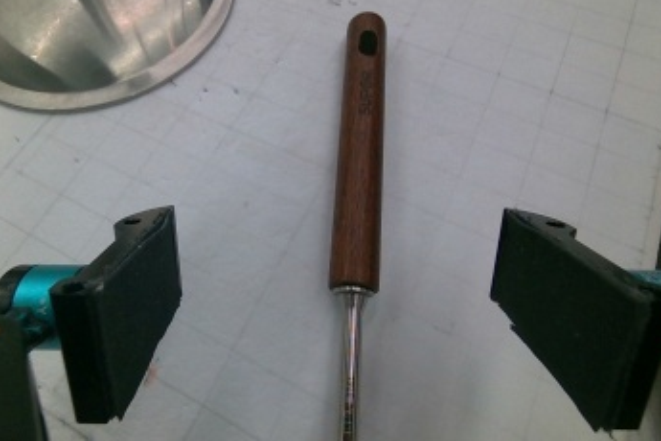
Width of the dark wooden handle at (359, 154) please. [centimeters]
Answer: 1.5 cm
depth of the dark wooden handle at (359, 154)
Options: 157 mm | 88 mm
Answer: 157 mm
